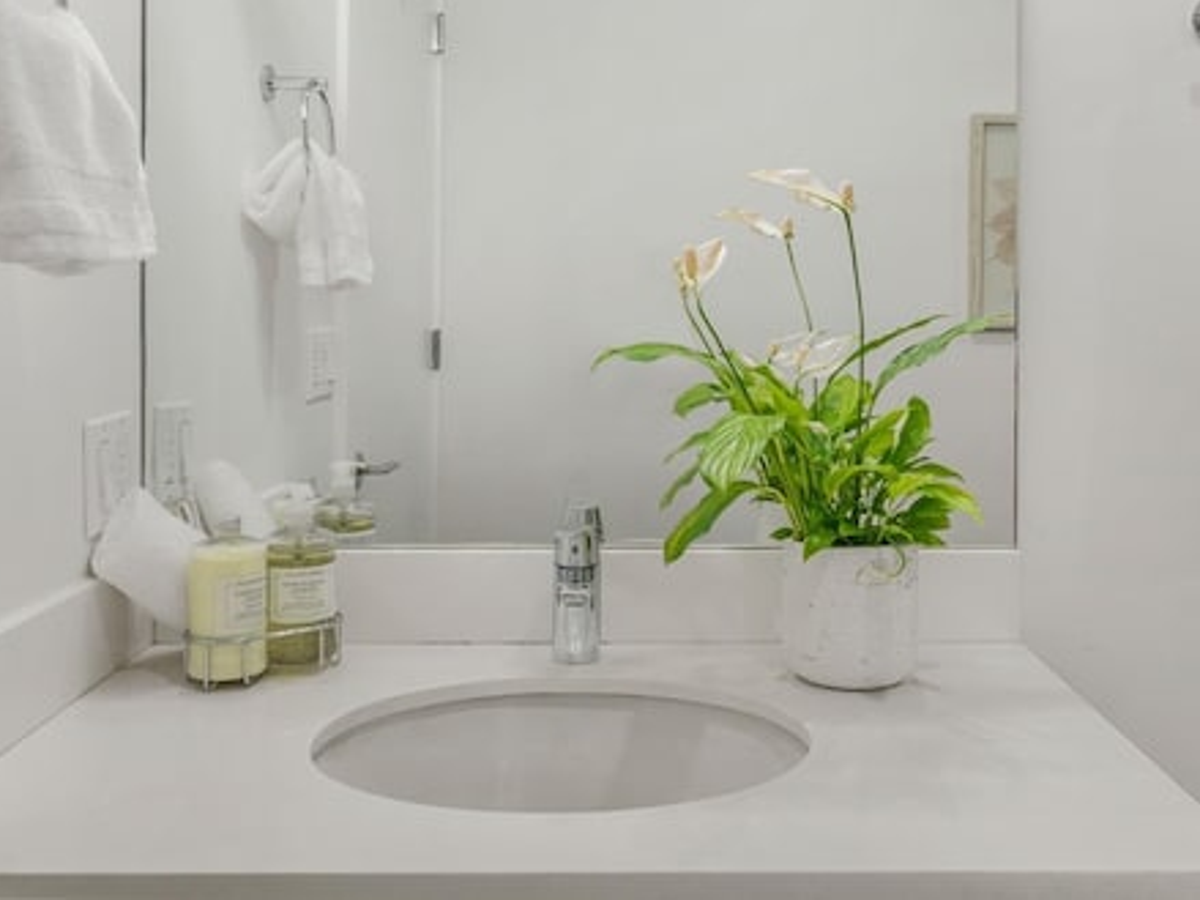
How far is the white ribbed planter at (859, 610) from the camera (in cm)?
117.0
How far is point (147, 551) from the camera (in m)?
1.177
